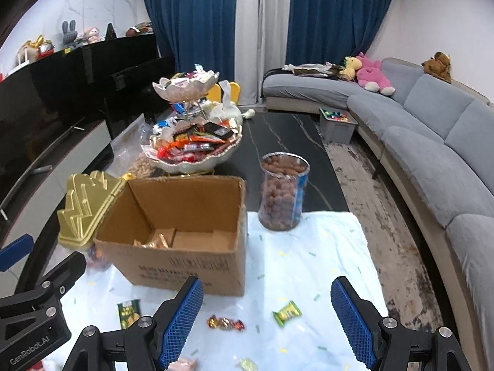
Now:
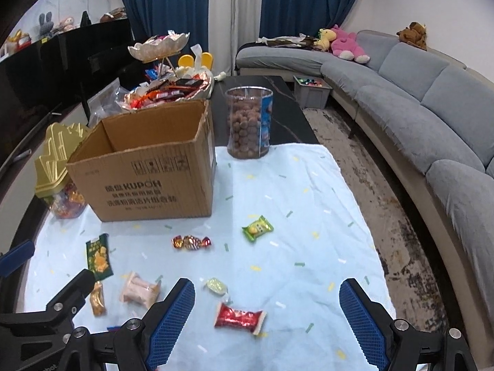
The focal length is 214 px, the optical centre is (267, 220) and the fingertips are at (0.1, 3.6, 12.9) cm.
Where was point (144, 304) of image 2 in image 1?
out of view
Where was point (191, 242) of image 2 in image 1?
[225, 325]
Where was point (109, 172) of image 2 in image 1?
[143, 257]
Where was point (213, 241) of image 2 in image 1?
[246, 323]
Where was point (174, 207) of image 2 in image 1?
[208, 288]
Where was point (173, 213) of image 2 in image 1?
[207, 291]
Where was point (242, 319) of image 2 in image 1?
out of view
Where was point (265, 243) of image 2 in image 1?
[293, 327]
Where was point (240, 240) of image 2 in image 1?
[270, 323]
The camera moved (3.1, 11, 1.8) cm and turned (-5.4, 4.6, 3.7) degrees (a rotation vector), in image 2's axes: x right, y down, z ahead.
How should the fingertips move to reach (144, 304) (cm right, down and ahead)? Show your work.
Match in image 1: out of view, so can't triangulate
Estimated depth ≈ 23.2 cm
Right of the camera ≈ -16.2 cm
Down from the camera ≈ 11.1 cm
From the fingertips = (right, down, depth) - fingertips = (-16.2, 11.1, 23.2) - (0.1, 3.6, 12.9) = (-16.3, 7.5, 10.3) cm
Would closing now pinch that exact spot? no
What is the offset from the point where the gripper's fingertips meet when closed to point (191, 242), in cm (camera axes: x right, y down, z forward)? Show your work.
Match in image 1: (225, 325)
Lens distortion: too large to triangulate
Estimated depth ≈ 29.7 cm
Right of the camera ≈ -11.1 cm
Down from the camera ≈ 3.3 cm
From the fingertips = (right, down, depth) - fingertips = (-11.1, 3.3, 29.7) - (0.1, 3.6, 12.9) = (-11.2, -0.3, 16.8) cm
Would closing now pinch that exact spot? no
